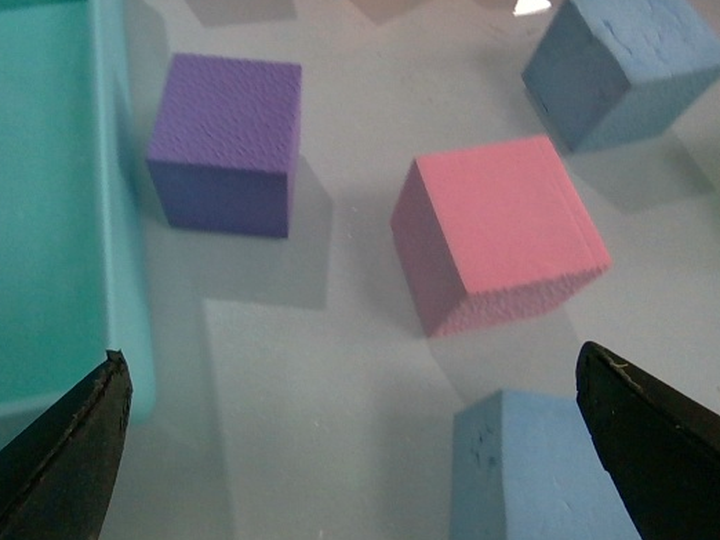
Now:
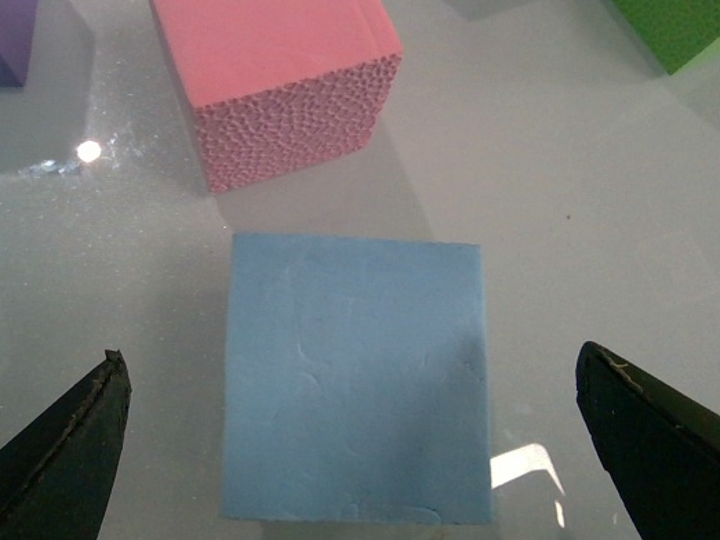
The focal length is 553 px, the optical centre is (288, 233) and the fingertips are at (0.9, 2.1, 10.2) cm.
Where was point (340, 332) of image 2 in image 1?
[582, 472]
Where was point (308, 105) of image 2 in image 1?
[533, 292]
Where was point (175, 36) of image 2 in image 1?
[450, 240]
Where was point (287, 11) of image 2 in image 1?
[528, 227]
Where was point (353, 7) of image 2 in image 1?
[574, 228]
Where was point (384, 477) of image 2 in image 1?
out of view
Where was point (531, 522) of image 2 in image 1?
out of view
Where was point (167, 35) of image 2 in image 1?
[446, 237]
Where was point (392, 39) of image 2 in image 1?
[603, 253]
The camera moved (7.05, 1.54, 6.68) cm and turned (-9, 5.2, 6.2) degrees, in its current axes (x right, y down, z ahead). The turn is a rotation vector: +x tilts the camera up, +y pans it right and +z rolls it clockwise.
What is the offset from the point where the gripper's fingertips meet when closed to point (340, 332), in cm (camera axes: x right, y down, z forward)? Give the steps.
In image 1: (582, 472)
Lens distortion: small
Without the rotation = (582, 472) rotated by (9, -5.2, -6.2) degrees = (526, 340)
Parallax in x = 526 - 340 = 186 px
Pixels from centre = 526 - 288 = 238 px
Depth = (focal length * move right - pixels from centre * move ahead) / parallax = (553 * 7.05 - 238 * 6.68) / 186 = (3898.65 - 1589.84) / 186 = 2308.81 / 186 = 12.4 cm
Right of the camera = (x - centre x) * depth / focal length = (340 - 288) * 12.4 / 553 = 1.2 cm
Down from the camera = (y - centre y) * depth / focal length = (332 - 233) * 12.4 / 553 = 2.2 cm
From the fingertips = (right, down, depth) - fingertips = (1.2, 2.2, 12.4) - (0.9, 2.1, 10.2) = (0.3, 0.1, 2.2) cm
If I closed now, would that point be between the fingertips? no
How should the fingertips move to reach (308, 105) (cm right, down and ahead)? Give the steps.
In image 1: (533, 292)
Lens distortion: small
Without the rotation = (533, 292) rotated by (9, -5.2, -6.2) degrees = (475, 181)
Parallax in x = 475 - 308 = 167 px
Pixels from centre = 475 - 288 = 187 px
Depth = (focal length * move right - pixels from centre * move ahead) / parallax = (553 * 7.05 - 187 * 6.68) / 167 = (3898.65 - 1249.16) / 167 = 2649.49 / 167 = 15.9 cm
Right of the camera = (x - centre x) * depth / focal length = (308 - 288) * 15.9 / 553 = 0.6 cm
Down from the camera = (y - centre y) * depth / focal length = (105 - 233) * 15.9 / 553 = -3.7 cm
From the fingertips = (right, down, depth) - fingertips = (0.6, -3.7, 15.9) - (0.9, 2.1, 10.2) = (-0.3, -5.8, 5.7) cm
If I closed now, would that point be between the fingertips? no
